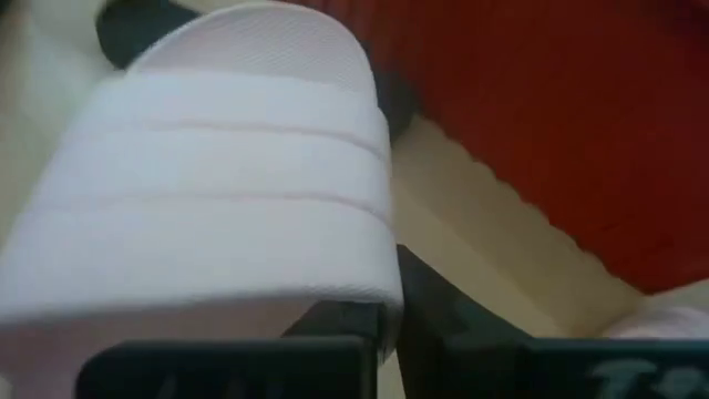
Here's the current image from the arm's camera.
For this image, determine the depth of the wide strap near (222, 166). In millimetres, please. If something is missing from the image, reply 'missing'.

Around 89 mm.

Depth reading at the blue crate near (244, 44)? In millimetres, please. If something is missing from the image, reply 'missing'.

missing

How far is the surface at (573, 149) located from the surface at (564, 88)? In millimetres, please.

Around 51 mm.

